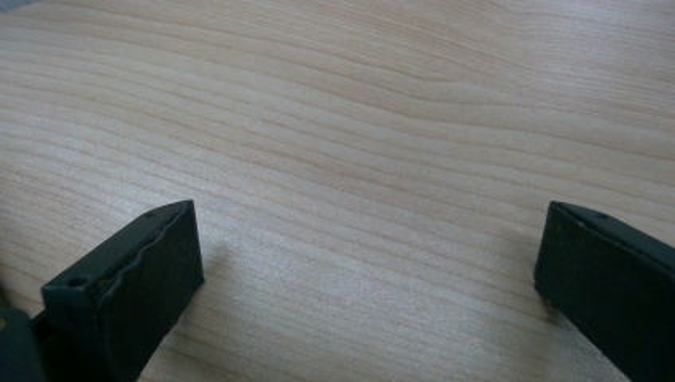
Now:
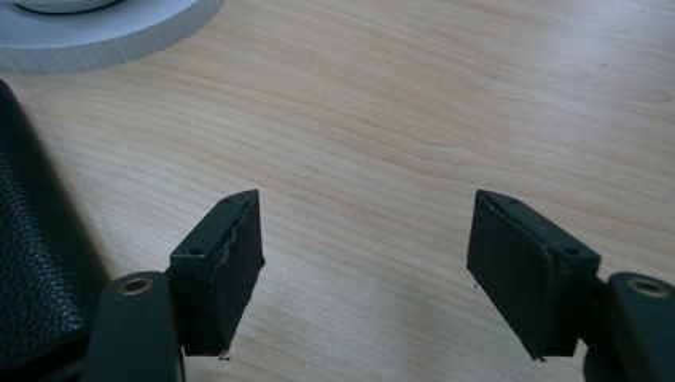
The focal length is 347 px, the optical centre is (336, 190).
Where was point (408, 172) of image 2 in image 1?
[399, 118]
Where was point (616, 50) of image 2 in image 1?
out of view
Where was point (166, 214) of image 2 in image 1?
[83, 196]
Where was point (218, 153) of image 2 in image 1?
[152, 112]
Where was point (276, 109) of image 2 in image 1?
[226, 49]
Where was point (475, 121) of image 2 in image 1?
[485, 46]
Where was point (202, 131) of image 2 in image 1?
[131, 84]
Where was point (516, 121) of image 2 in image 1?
[539, 42]
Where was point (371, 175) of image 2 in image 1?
[351, 126]
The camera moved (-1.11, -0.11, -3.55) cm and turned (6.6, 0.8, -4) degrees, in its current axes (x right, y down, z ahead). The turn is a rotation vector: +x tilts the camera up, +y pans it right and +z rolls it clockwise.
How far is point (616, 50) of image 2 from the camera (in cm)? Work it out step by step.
Match in image 1: out of view, so can't triangulate
Estimated depth ≈ 21.5 cm
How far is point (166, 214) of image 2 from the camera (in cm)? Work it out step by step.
Match in image 1: (83, 196)
Lens distortion: small
Without the rotation = (83, 196) rotated by (-6.6, -0.8, 4) degrees = (73, 218)
Parallax in x = 73 − 166 = -93 px
Pixels from centre = 73 − 336 = -263 px
Depth = (focal length × move right − pixels from centre × move ahead) / parallax = (347 × (-1.11) − (-263) × (-3.55)) / (-93) = (-385.17 − 933.65) / (-93) = -1318.82 / (-93) = 14.2 cm
